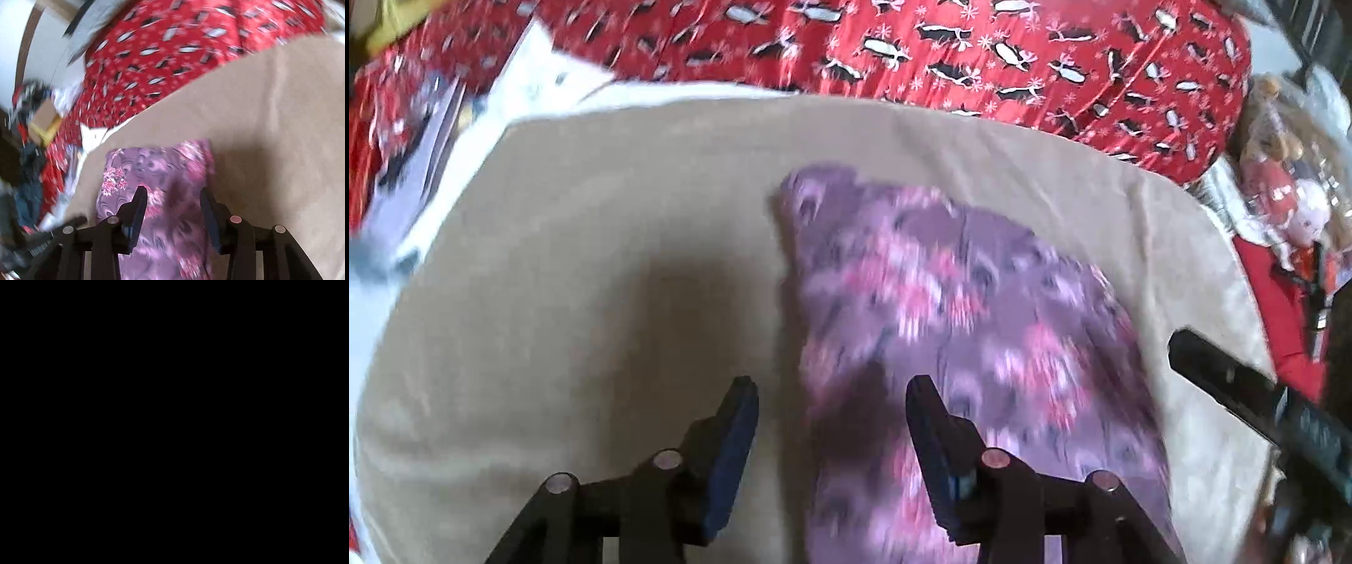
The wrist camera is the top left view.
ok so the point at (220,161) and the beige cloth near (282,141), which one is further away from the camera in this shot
The point at (220,161) is farther.
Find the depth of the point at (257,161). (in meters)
The camera is 0.153 m from the point at (257,161).
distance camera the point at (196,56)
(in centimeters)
Estimated at 37.2 cm.
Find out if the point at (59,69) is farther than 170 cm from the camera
No
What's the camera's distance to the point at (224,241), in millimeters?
I'd estimate 63 mm.
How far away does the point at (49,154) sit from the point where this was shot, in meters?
I'd estimate 0.761 m.
